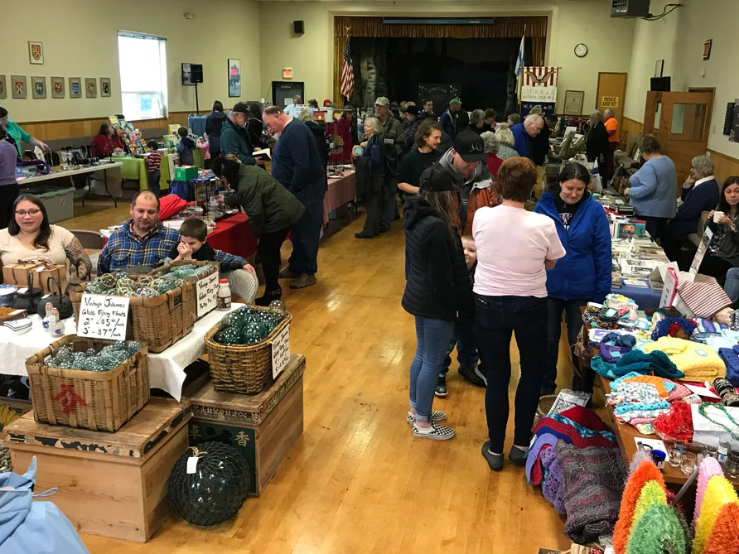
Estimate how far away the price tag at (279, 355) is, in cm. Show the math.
Endpoints: (288, 325), (274, 379)
True span ≈ 27.6 cm
Apparent span = √((288 − 274)² + (379 − 325)²) = 56 px
Focal length ≈ 620 px
Distance = focal length × true span ÷ apparent span = 620 × 27.6 ÷ 56 = 305.6 cm
